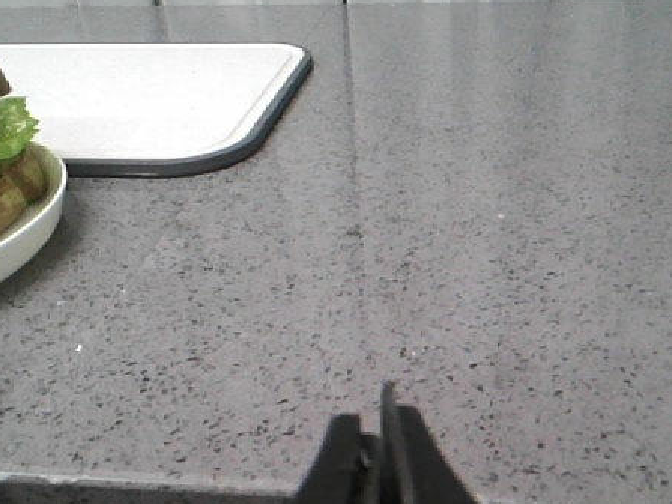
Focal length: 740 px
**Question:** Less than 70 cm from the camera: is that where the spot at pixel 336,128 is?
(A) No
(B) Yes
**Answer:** B

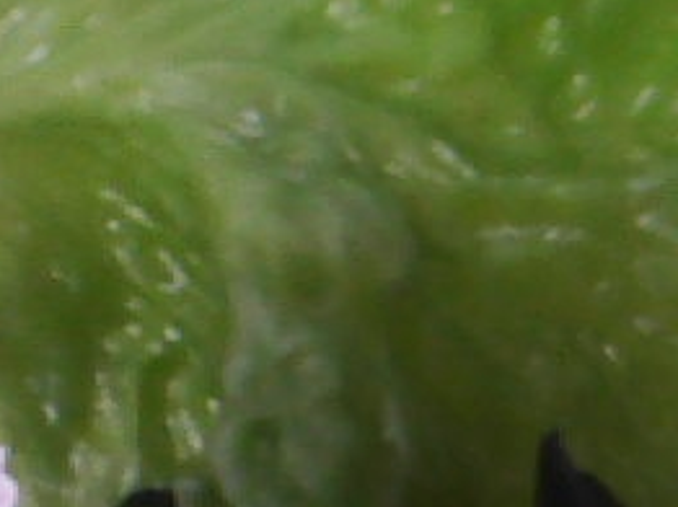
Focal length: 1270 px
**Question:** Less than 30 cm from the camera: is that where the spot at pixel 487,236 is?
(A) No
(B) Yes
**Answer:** B

